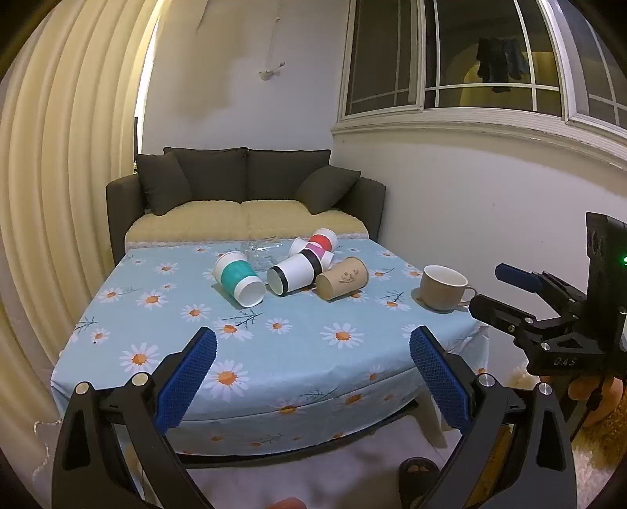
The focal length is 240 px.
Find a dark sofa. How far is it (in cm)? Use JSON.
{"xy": [247, 196], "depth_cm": 146.2}
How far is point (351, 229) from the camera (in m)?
1.16
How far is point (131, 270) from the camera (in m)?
0.46
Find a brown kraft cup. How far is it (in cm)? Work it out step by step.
Location: (342, 277)
Edges: (317, 293), (365, 266)
Size in pixels = √((365 - 317)² + (293 - 266)²) = 55 px
Physical size ≈ 10.9 cm
Distance = focal length · physical size / size in pixels = 240 · 10.9 / 55 = 47.6 cm
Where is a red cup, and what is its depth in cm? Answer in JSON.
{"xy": [323, 240], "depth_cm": 61.3}
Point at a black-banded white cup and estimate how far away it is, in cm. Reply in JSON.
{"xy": [296, 273], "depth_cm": 45.0}
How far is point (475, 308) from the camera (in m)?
0.15
